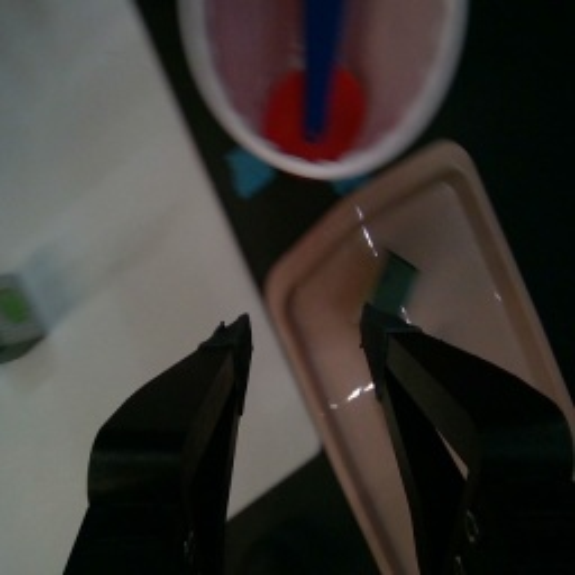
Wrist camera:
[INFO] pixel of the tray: column 459, row 302
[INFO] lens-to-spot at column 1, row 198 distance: 0.234 metres
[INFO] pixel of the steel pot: steel pot not found
